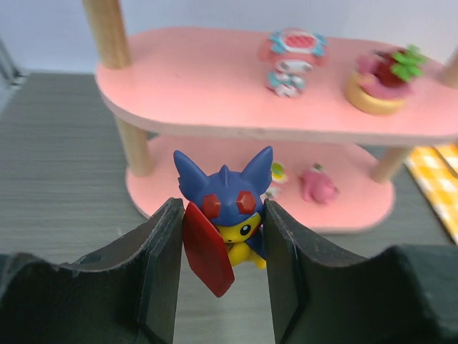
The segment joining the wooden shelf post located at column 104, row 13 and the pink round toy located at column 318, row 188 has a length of 30.6 centimetres.
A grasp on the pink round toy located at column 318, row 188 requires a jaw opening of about 4.6 centimetres.
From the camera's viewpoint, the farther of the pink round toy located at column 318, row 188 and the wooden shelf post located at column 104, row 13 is the pink round toy.
